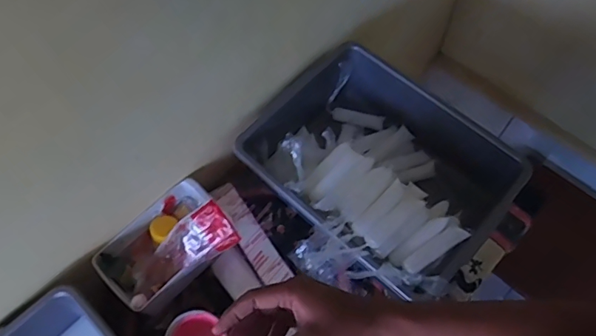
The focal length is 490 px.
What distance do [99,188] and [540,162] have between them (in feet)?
3.604

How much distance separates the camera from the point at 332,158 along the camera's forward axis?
30.33 inches

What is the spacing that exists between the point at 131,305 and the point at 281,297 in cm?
33.4

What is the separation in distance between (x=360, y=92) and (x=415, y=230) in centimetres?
31.3

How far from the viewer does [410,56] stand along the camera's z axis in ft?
4.436

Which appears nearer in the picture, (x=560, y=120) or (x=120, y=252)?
(x=120, y=252)

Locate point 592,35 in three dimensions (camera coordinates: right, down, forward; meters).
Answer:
(0.638, -0.288, 1.063)

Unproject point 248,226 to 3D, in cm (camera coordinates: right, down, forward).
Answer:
(-8.2, 9.6, 80.4)

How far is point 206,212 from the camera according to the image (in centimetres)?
69.3

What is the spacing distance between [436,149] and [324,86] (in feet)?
0.759

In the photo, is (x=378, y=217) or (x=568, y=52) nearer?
(x=378, y=217)

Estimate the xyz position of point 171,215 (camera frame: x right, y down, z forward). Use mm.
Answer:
(-205, 77, 793)

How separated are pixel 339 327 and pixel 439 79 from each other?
3.449 ft

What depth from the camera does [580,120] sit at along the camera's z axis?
1225 millimetres

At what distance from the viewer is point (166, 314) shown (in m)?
0.773

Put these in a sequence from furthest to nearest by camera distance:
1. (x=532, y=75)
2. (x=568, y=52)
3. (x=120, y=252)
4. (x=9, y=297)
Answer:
(x=532, y=75) → (x=568, y=52) → (x=120, y=252) → (x=9, y=297)

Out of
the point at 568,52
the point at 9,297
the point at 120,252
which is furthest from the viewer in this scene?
the point at 568,52

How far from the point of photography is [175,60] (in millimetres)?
624

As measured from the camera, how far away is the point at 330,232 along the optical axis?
2.334 feet

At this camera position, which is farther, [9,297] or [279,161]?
[279,161]

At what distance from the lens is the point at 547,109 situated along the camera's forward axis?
1277 millimetres

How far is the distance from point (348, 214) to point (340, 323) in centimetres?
27.5

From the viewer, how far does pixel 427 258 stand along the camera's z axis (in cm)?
70.8
